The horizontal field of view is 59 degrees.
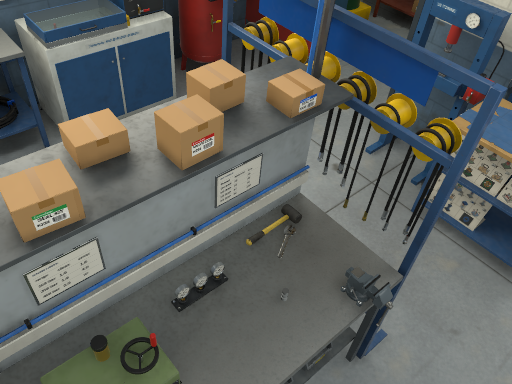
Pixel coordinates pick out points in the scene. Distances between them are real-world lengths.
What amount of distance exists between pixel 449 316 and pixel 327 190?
131.0cm

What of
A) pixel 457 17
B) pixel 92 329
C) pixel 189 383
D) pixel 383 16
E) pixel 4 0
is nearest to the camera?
pixel 189 383

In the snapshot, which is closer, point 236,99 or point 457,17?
point 236,99

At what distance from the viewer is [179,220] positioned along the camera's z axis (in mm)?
1859

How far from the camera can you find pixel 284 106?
5.600 feet

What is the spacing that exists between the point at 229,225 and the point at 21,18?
9.267 ft

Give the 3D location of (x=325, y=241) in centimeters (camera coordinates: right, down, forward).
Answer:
(33.7, 24.0, 221.2)

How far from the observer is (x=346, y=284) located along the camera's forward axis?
2.029 metres

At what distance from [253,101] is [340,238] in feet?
2.794

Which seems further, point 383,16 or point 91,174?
point 383,16

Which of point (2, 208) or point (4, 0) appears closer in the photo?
point (2, 208)

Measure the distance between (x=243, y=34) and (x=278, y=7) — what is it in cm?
28.0

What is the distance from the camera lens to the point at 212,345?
1.793 metres

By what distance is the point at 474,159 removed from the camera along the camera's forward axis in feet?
10.387

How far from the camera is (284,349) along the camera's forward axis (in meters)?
1.804

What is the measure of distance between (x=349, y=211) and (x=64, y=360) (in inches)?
95.54

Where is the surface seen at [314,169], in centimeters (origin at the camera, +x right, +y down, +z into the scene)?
(50.1, -19.3, 391.4)

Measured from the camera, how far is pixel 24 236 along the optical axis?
1204 millimetres

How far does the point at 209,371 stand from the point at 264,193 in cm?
82.1

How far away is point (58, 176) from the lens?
1234 mm

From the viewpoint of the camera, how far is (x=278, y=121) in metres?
1.693

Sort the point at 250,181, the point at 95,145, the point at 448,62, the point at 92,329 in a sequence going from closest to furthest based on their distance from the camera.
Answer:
1. the point at 95,145
2. the point at 448,62
3. the point at 92,329
4. the point at 250,181

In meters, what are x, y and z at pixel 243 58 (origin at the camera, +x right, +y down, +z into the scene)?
(-0.067, -0.716, 2.449)
